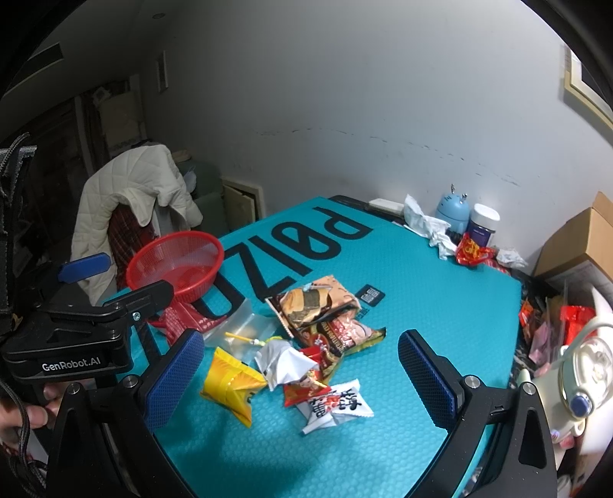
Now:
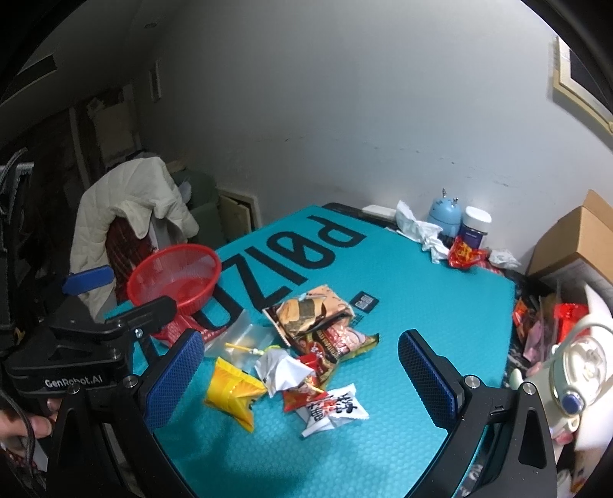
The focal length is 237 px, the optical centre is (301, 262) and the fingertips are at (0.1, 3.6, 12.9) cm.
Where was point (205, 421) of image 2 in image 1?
[201, 413]
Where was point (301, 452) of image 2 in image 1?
[301, 450]
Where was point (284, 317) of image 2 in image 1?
[288, 307]
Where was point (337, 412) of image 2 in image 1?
[340, 408]
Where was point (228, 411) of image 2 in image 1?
[225, 404]
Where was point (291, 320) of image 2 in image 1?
[295, 310]
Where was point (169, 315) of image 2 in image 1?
[167, 300]
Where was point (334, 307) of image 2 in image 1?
[340, 298]
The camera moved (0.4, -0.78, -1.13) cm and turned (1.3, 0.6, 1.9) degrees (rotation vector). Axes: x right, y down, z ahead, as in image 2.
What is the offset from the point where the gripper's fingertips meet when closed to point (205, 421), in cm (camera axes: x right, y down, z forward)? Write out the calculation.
Match in image 1: (201, 413)
Lens distortion: too large to triangulate
Depth: about 21.8 cm
Right of the camera: about -11.5 cm
Down from the camera: about 19.0 cm
Offset = (right, down, depth) - fingertips = (-11.5, 19.0, 21.8) - (0.1, 3.6, 12.9) = (-11.6, 15.4, 8.9) cm
Would the fingertips close on that exact spot? no
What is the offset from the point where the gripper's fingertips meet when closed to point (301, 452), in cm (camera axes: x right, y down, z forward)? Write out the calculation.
Match in image 1: (301, 450)
Lens distortion: too large to triangulate
Depth: about 19.1 cm
Right of the camera: about 0.0 cm
Down from the camera: about 20.2 cm
Offset = (right, down, depth) - fingertips = (0.0, 20.2, 19.1) - (0.1, 3.6, 12.9) = (-0.1, 16.6, 6.2) cm
Would the fingertips close on that exact spot? no
